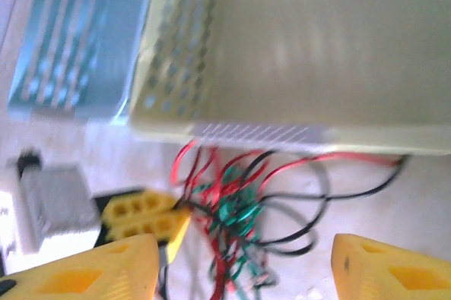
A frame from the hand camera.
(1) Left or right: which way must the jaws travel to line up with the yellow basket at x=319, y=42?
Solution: right
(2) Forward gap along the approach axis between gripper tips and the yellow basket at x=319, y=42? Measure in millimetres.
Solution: ~173 mm
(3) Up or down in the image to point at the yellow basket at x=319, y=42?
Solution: up
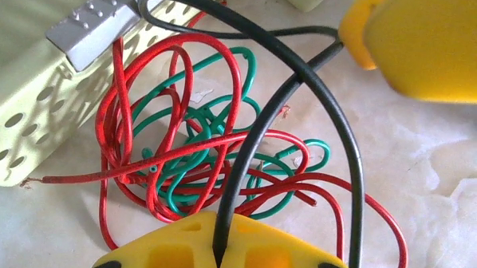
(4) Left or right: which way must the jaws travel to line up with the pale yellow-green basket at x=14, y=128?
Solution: left
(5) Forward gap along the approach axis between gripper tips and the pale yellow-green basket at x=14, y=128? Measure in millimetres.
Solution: ~37 mm
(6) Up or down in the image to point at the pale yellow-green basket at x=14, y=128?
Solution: up
